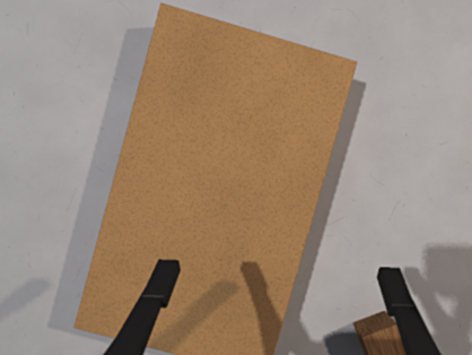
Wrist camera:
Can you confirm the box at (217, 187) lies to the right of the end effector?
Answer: no
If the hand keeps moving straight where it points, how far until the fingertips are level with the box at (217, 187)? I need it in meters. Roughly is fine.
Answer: 0.09m
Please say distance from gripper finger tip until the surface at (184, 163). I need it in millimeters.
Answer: 117mm
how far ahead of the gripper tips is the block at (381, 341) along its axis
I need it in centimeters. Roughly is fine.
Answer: 4cm
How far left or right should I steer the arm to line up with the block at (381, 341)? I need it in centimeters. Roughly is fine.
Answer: right: 8cm
